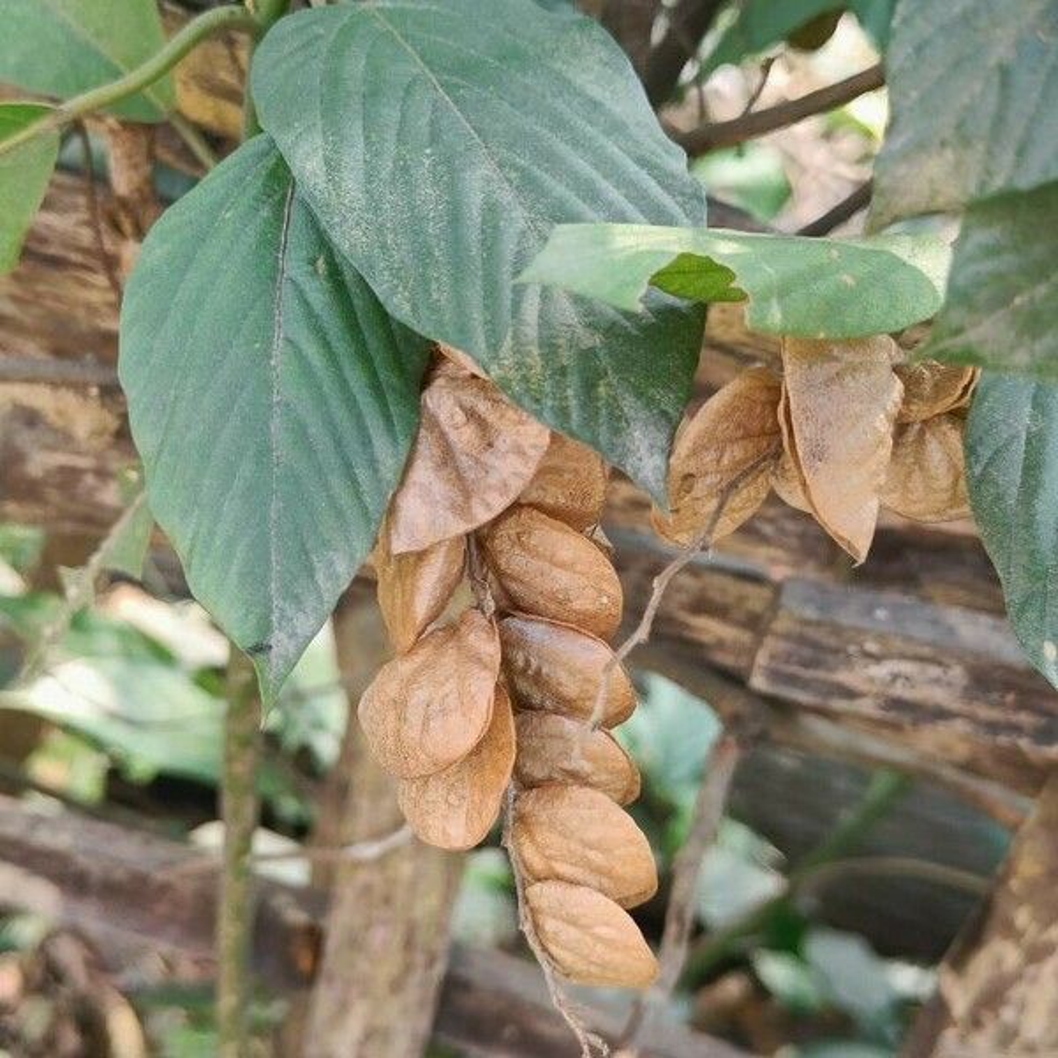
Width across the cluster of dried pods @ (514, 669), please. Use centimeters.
3.8
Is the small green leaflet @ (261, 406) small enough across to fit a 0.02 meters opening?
Nope.
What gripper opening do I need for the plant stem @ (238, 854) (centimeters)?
0.6
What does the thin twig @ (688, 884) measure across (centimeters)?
0.5
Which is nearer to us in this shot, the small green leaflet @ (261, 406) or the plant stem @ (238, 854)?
small green leaflet
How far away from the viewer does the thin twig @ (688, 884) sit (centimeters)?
47.8
